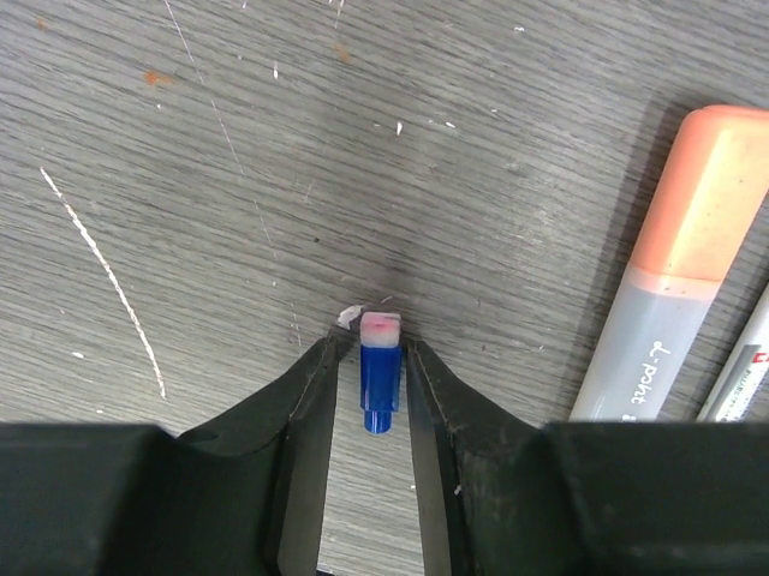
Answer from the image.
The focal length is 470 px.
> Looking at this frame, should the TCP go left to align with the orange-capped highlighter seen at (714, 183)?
No
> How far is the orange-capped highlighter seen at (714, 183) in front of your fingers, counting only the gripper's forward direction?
It's 8 mm.
